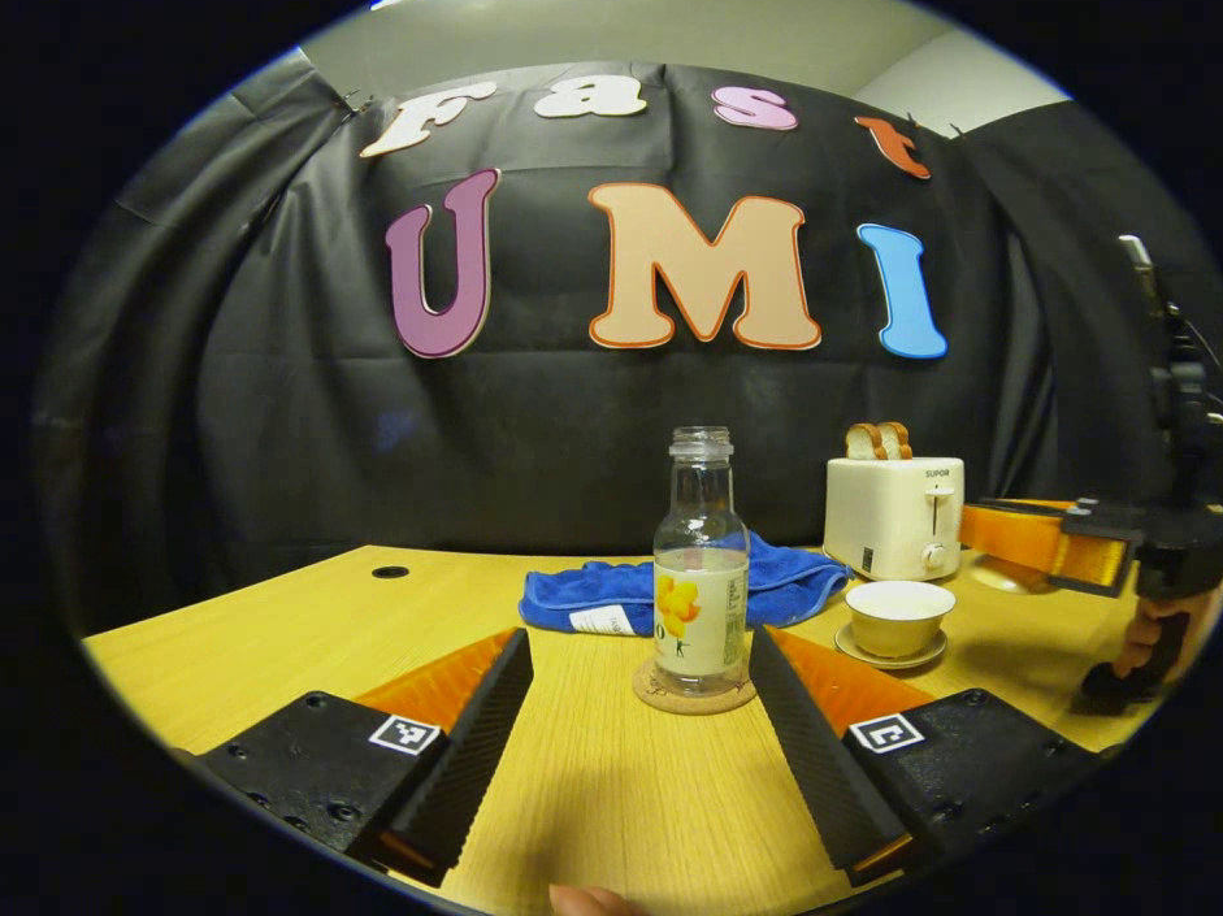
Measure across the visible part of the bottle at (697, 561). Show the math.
True size ≈ 5.1 cm
Edges: (654, 561), (747, 561)
Size in pixels = 747 − 654 = 93 px
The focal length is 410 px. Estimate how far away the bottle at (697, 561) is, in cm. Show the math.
Distance from the camera = focal length × true size / size in pixels = 410 × 5.1 / 93 = 22.5 cm
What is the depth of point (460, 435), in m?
0.585
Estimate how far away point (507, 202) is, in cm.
53.1
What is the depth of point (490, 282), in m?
0.544
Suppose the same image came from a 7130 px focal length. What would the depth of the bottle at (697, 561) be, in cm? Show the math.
Distance from the camera = focal length × true size / size in pixels = 7130 × 5.1 / 93 = 391.0 cm
